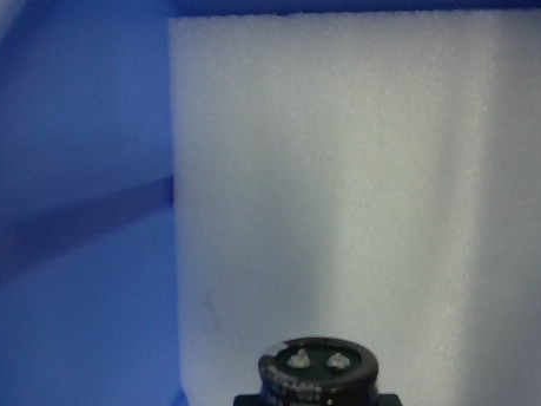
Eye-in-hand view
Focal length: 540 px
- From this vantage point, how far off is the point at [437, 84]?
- roughly 17.7 cm
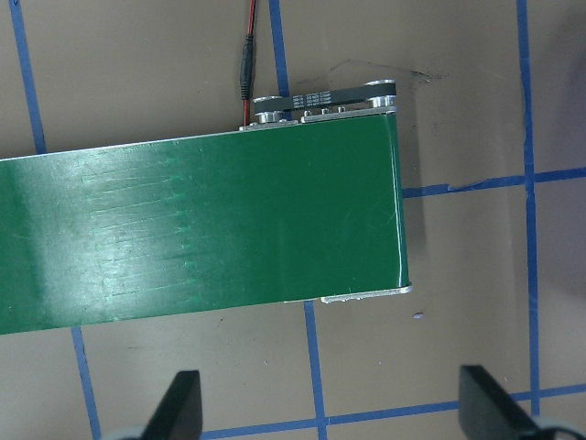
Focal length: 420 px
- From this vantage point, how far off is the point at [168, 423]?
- roughly 11.1 cm
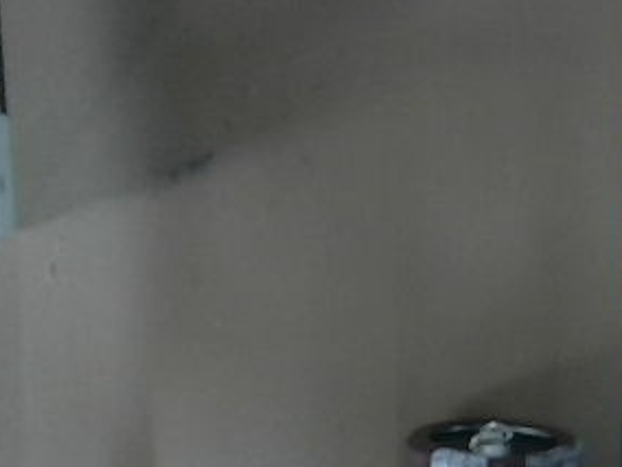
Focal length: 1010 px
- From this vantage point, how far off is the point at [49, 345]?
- roughly 18.3 cm
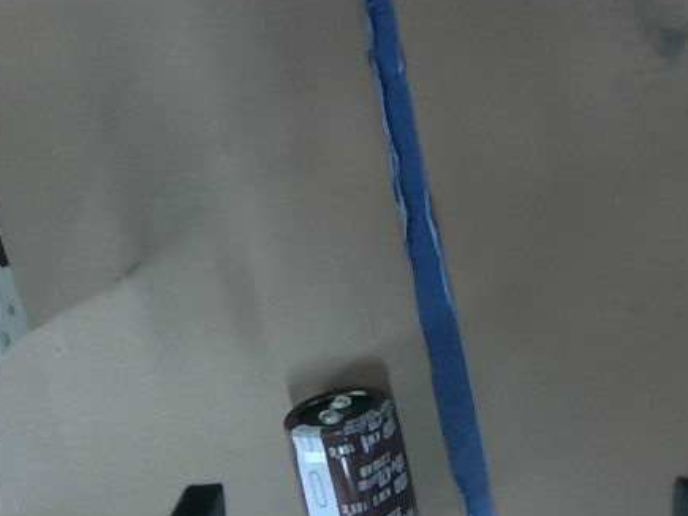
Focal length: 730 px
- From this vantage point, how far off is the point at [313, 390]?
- roughly 21.9 cm
